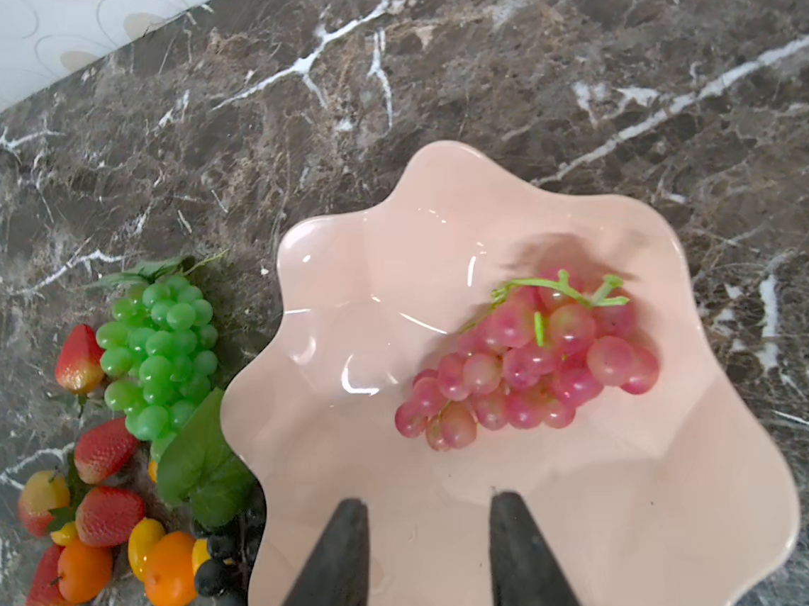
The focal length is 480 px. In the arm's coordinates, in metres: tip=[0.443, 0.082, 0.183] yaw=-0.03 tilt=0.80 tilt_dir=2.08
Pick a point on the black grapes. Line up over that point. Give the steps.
Black grapes: at (222, 570)
Where the gripper would land: (570, 422)
Error right in the image ~ -0.201 m
Error up in the image ~ -0.087 m
Image right, in the arm's axes = (cos(yaw), sin(yaw)) = (cos(-0.03), sin(-0.03)) = (1.000, -0.030)
Image up, in the arm's axes = (-sin(yaw), cos(yaw)) = (0.030, 1.000)
Move = error right * image right + error up * image up = -0.201 * (1.000, -0.030) + (-0.087) * (0.030, 1.000) = (-0.204, -0.081) m
Goal = tip + move = (0.443, 0.082) + (-0.204, -0.081) = (0.239, 0.001) m
Length of the move = sqrt((-0.204)**2 + (-0.081)**2) = 0.219 m
Lined up to begin with (within 0.02 m)? 0.219 >= 0.02, so no
